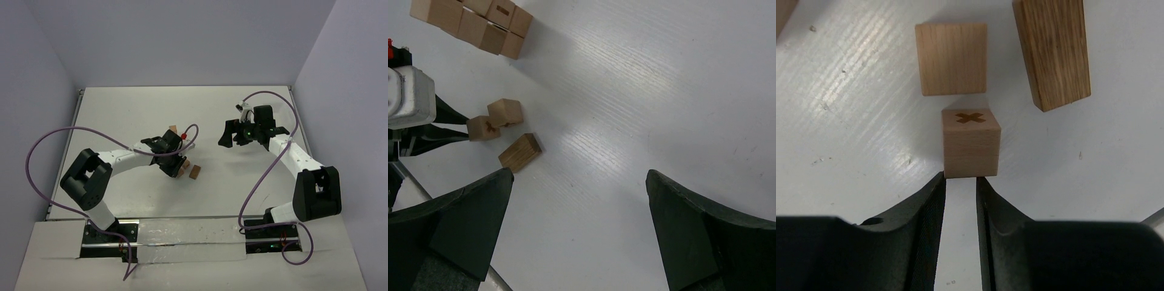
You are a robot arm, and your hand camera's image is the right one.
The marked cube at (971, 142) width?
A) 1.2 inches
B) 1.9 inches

A

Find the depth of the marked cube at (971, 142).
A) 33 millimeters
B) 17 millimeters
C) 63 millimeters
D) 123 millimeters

D

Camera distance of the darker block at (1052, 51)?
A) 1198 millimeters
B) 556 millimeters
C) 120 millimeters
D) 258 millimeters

C

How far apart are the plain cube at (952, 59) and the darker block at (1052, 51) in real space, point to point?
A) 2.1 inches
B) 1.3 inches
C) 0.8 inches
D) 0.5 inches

A

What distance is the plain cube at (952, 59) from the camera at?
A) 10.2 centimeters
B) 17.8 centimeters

A

